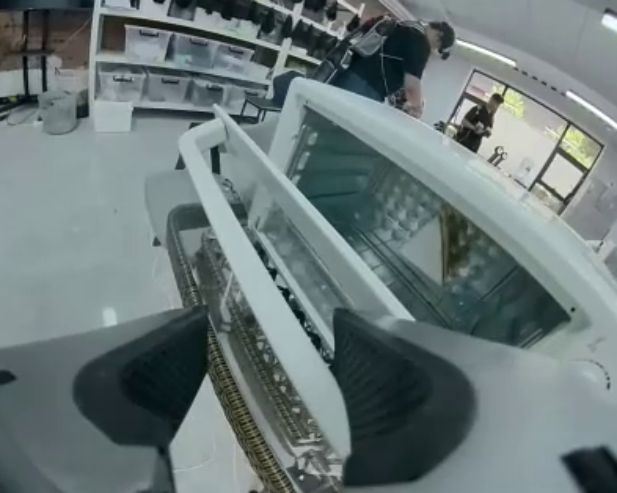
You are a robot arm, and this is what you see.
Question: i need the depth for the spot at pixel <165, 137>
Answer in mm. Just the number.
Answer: 1812

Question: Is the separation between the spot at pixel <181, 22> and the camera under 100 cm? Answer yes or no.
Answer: no

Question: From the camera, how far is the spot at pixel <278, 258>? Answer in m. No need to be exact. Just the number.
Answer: 0.36

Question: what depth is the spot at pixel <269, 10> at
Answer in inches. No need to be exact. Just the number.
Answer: 70

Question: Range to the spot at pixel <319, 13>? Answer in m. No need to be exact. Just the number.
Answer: 2.10

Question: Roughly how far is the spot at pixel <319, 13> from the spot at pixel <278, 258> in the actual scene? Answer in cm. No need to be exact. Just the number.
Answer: 336

